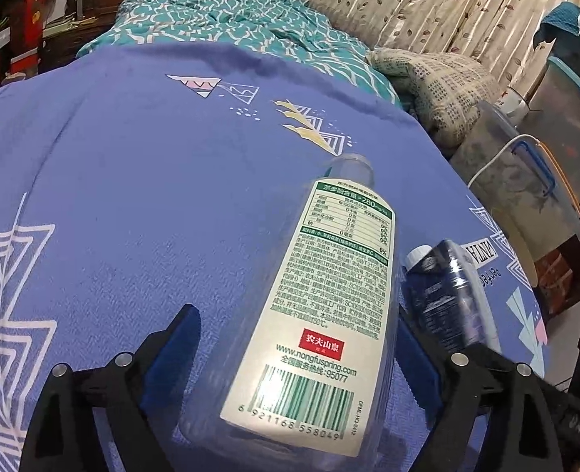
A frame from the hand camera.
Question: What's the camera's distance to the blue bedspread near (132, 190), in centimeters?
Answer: 14.8 centimeters.

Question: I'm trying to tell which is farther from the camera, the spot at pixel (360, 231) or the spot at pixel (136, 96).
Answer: The spot at pixel (136, 96).

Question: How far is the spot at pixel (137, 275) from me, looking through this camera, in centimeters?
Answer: 11.7 centimeters.

